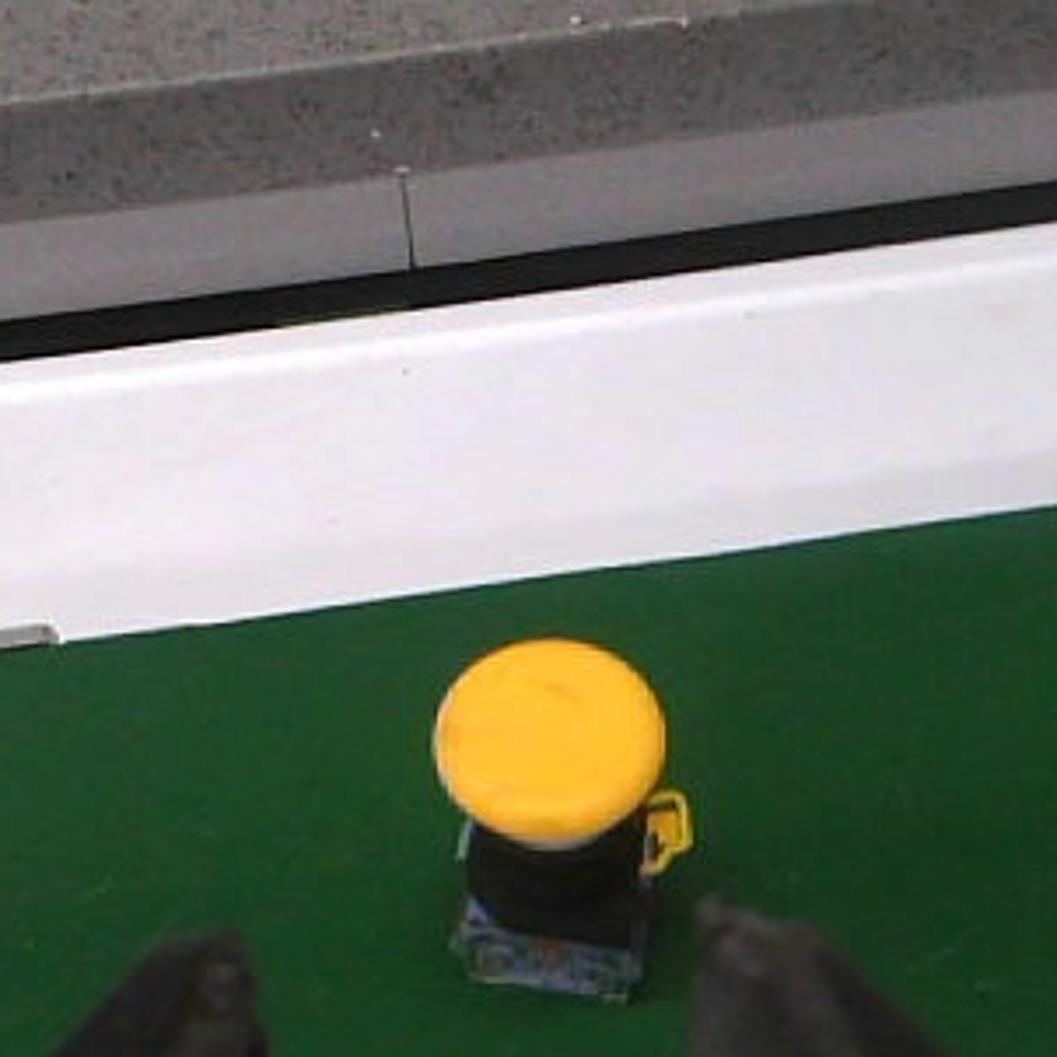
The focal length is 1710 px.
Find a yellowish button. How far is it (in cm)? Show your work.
Position in the image: (547, 726)
Edges: (435, 743), (663, 743)
Apparent size = 663 − 435 = 228 px
Real size ≈ 3.9 cm
Distance = focal length × real size / apparent size = 1710 × 3.9 / 228 = 29.2 cm
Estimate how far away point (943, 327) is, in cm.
52.2
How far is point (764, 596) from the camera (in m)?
0.38
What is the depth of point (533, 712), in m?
0.29
